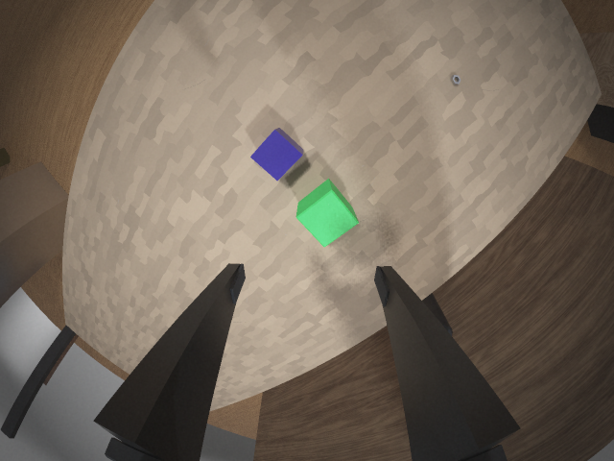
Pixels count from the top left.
Work out how much farther the spot at x=223, y=390 lies from the camera than the block at x=326, y=213 does. Use cm.
25.7 centimetres
Work out how much farther the spot at x=487, y=70 lies from the camera than the spot at x=442, y=1 does. Use cm.
3.2 centimetres
Need depth of the nut at x=453, y=79 from the camera. Use cm.
18.5 centimetres
